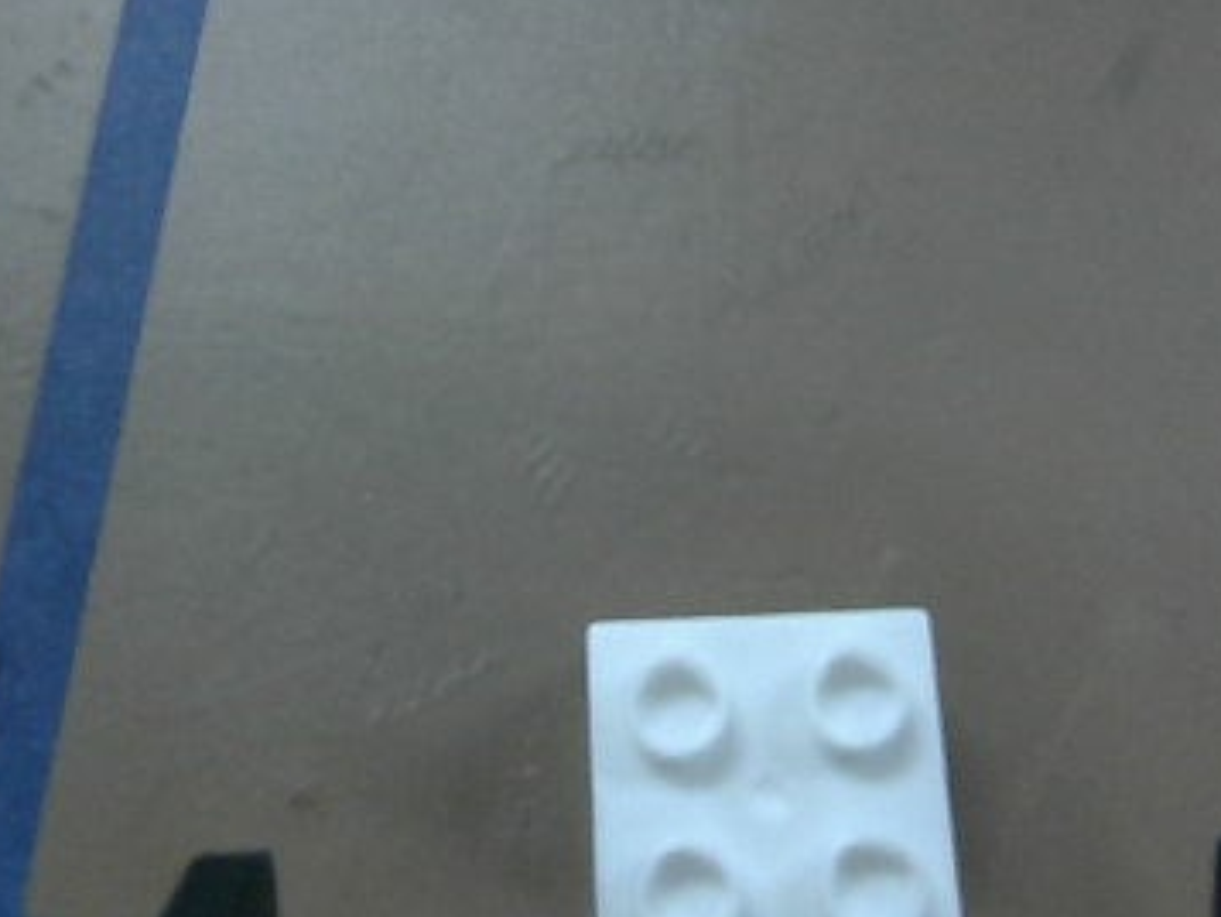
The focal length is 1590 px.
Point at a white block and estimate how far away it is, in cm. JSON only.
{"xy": [767, 747], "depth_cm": 14.2}
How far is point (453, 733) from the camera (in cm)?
16.2
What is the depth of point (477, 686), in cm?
16.3
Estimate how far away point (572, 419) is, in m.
0.172
